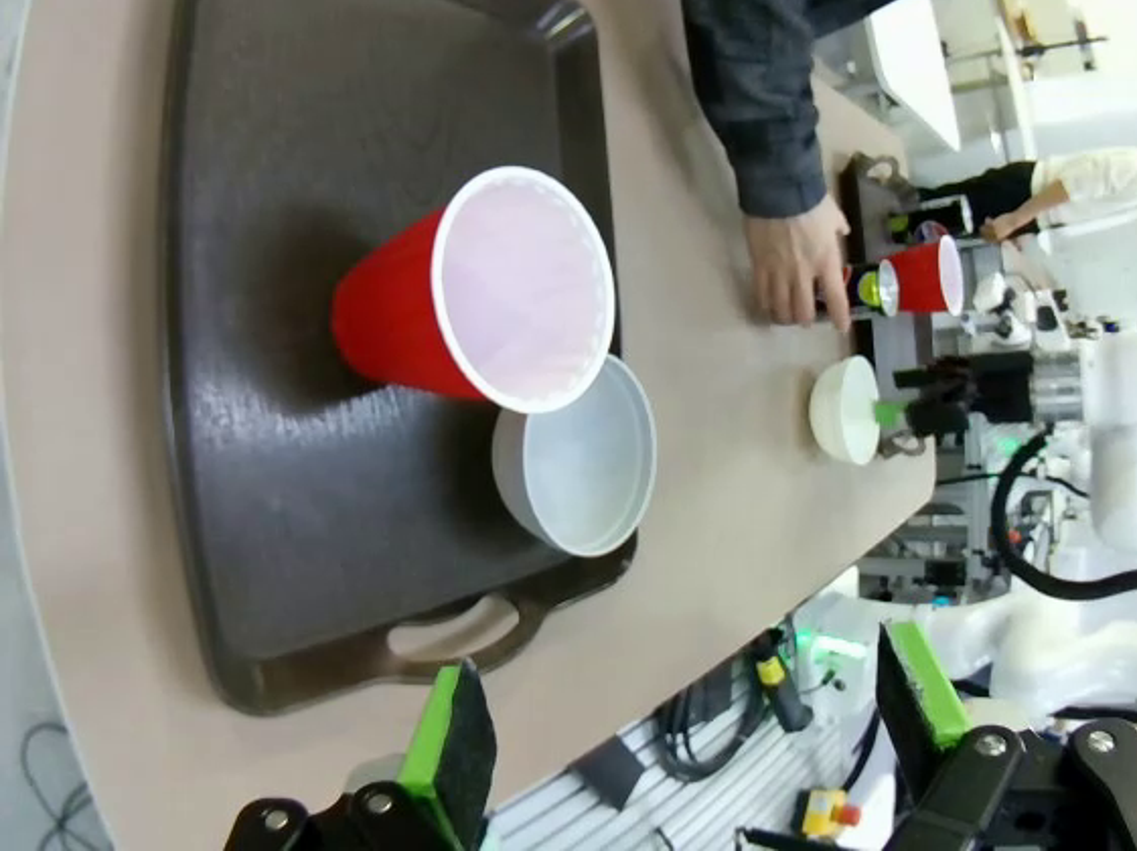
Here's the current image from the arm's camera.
how far between the cup near 489,302 and the white bowl near 574,467 ~0.137 m
Identify whichever of the cup near 489,302 and the white bowl near 574,467 lies farther from the camera. The white bowl lies farther out.
What does the cup near 489,302 measure across? Close to 0.116 m.
